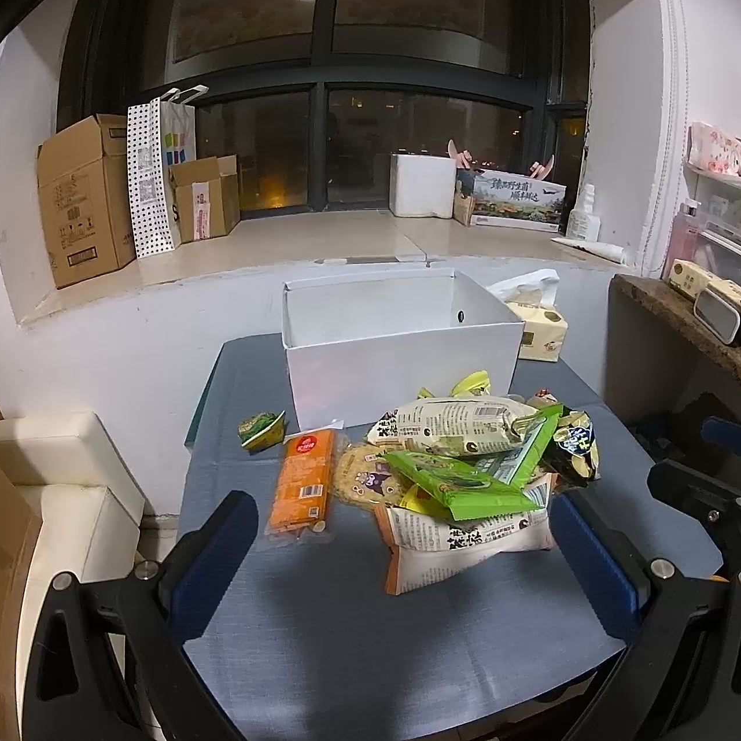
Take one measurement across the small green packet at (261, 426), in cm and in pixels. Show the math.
Physical size ≈ 4.1 cm
Edge pixels: (260, 413), (265, 449)
Apparent size = sqrt((265 - 260)^2 + (449 - 413)^2) = 36 px
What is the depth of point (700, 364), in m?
1.019
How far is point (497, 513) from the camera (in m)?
0.230
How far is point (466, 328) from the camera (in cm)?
39.5
